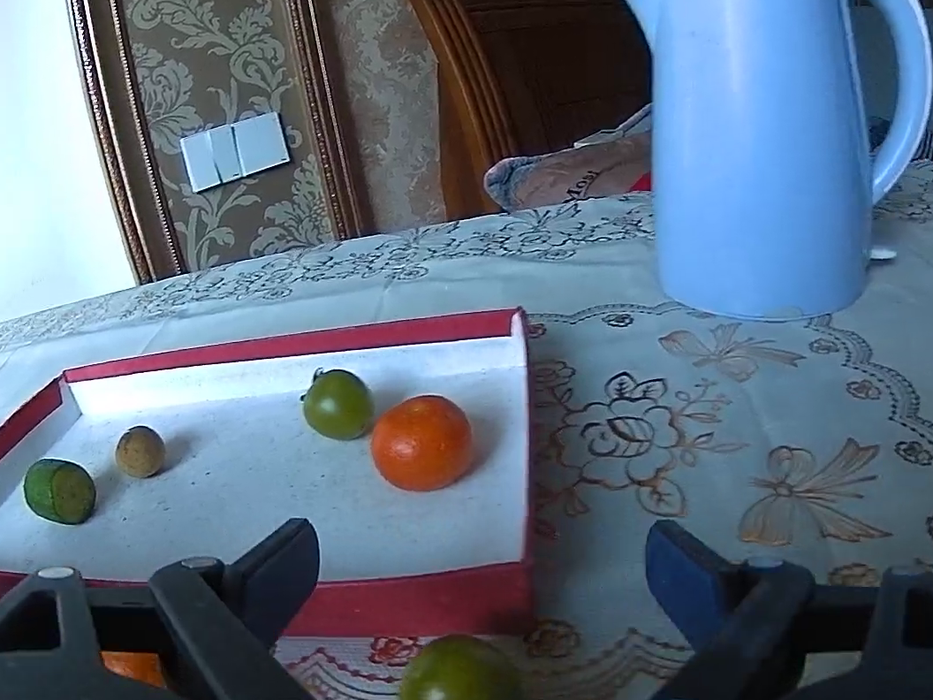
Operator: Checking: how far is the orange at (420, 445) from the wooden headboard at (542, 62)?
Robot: 123.0cm
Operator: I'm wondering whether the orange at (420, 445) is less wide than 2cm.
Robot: No
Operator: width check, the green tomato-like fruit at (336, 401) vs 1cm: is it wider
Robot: Yes
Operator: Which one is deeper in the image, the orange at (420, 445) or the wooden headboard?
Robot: The wooden headboard
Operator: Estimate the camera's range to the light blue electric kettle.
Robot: 34.5cm
